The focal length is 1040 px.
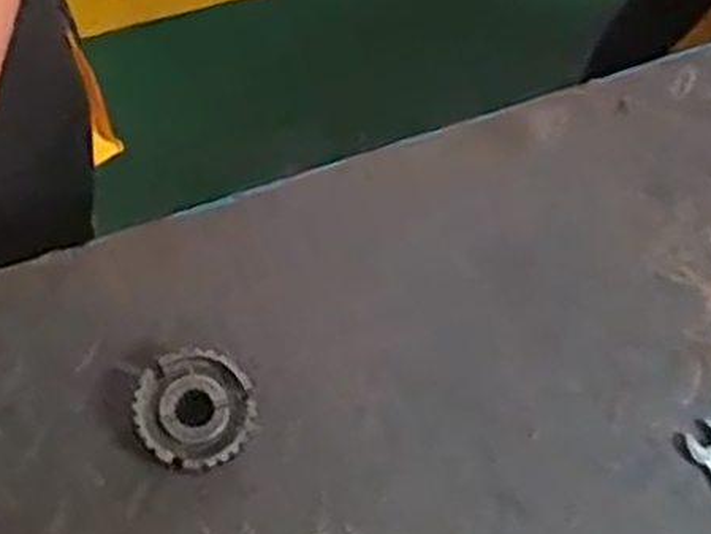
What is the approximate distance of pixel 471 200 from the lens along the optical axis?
1.854ft

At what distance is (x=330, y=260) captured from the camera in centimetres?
54.0

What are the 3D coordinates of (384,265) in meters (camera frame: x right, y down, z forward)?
(0.013, 0.000, 0.547)

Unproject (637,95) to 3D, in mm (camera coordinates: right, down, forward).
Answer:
(153, -94, 605)

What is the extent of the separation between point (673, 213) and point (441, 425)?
17.5 cm

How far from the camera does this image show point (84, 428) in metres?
0.500

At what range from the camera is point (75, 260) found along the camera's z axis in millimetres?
525

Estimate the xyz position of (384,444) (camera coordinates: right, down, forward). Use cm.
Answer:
(1.2, 8.8, 51.6)

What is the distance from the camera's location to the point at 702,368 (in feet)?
1.804

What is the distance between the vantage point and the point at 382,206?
1.823 feet

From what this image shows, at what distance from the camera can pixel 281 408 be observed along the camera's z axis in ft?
1.691

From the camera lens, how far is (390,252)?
551mm

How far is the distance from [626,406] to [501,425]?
64 mm

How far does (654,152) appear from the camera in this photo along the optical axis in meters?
0.594
